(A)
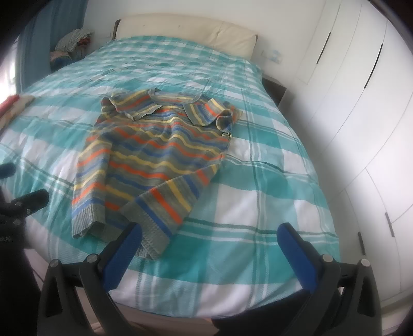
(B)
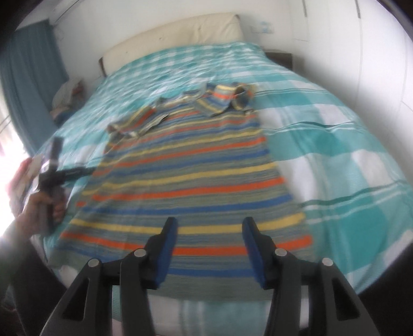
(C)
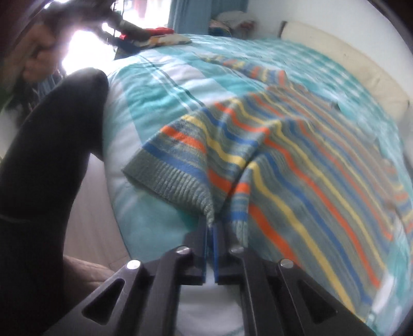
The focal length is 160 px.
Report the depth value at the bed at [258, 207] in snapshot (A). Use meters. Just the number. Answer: 0.281
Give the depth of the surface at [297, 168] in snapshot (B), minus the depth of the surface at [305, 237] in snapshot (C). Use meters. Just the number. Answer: 0.091
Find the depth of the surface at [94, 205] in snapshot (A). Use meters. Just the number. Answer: 0.180
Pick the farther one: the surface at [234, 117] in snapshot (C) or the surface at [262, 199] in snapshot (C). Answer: surface at [234, 117] in snapshot (C)
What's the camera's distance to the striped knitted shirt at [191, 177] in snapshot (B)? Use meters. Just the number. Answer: 0.234
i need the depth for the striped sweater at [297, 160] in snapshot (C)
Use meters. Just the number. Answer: 0.164
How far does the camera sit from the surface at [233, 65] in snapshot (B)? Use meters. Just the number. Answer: 0.750
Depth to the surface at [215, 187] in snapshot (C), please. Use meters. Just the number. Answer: 0.133
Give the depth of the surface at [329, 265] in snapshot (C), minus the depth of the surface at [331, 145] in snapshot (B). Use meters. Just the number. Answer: -0.121
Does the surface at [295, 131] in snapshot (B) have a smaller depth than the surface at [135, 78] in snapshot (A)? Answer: yes
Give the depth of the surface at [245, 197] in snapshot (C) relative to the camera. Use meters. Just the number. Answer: 0.124
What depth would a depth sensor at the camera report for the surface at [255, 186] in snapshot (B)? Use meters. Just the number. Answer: 0.201
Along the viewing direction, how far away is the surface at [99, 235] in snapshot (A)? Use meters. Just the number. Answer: 0.187
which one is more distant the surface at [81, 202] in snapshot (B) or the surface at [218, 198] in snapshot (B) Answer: surface at [81, 202] in snapshot (B)
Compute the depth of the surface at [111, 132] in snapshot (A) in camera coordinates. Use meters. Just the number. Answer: 0.288
